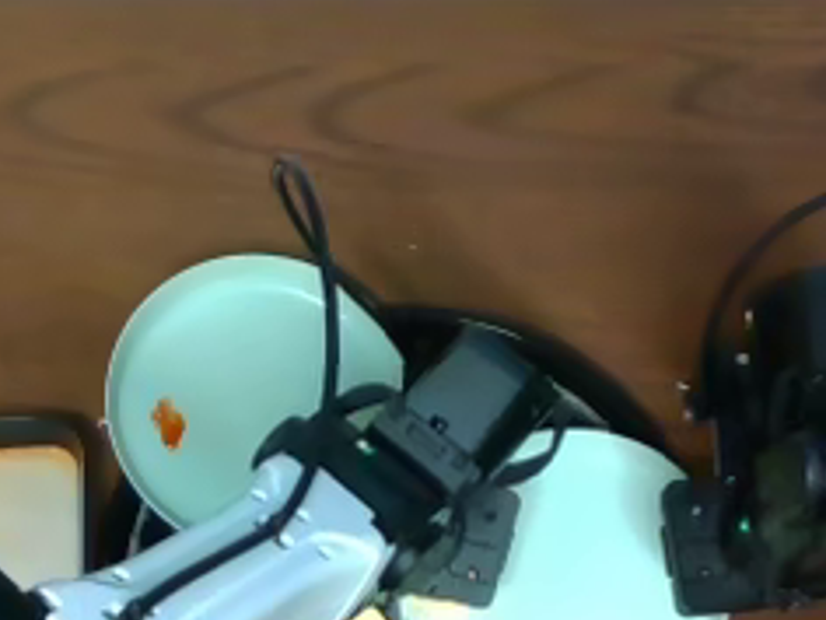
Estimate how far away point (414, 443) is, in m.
0.712
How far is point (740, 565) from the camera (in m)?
0.775
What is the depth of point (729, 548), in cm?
77.8
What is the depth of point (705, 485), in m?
0.793
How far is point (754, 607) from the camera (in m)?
0.789
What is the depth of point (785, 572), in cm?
74.0
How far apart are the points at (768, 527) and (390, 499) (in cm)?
19.1
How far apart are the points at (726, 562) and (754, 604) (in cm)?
2.5
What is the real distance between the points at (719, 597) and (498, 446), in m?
0.147
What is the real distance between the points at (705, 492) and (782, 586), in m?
0.060
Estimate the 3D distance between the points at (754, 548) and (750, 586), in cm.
4.3
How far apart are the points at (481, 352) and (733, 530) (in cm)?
16.6
